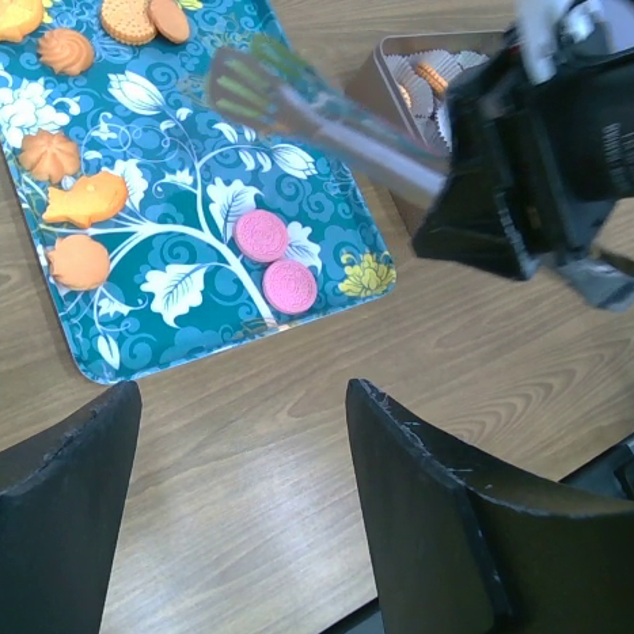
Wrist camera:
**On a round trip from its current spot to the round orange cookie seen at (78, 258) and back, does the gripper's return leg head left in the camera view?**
no

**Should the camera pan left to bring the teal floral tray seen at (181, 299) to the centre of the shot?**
yes

